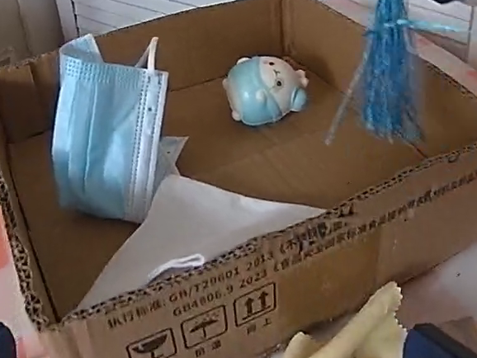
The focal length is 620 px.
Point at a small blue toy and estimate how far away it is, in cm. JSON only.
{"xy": [264, 89], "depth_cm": 39.5}
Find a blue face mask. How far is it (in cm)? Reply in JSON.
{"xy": [108, 108], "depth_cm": 33.6}
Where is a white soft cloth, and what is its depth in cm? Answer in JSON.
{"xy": [195, 223], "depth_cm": 31.9}
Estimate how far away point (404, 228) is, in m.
0.281
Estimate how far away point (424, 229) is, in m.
0.289
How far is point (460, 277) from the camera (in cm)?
31.8
